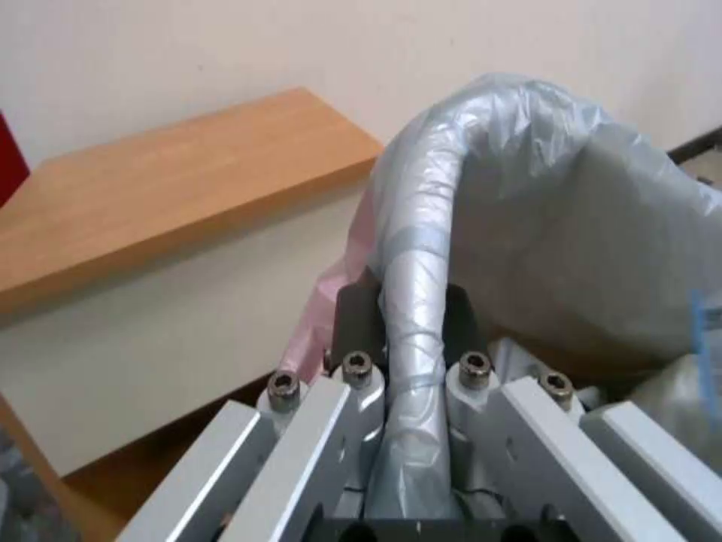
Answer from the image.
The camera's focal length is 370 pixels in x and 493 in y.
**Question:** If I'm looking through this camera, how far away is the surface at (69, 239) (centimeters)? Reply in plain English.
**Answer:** Maybe 32.1 cm.

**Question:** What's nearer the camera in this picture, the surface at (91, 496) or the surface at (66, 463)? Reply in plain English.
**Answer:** It's the surface at (66, 463).

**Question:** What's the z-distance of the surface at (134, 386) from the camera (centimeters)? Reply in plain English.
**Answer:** Roughly 35.1 cm.

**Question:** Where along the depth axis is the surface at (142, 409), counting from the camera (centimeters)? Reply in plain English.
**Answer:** Looks like 36.2 cm.

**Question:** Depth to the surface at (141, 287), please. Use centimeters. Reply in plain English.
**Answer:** 31.7 cm, roughly.

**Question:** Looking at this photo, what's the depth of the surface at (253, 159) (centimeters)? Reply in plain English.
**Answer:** It's roughly 38.6 cm from the lens.

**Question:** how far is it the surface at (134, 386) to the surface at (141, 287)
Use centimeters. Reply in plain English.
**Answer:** Best guess: 8.3 cm.

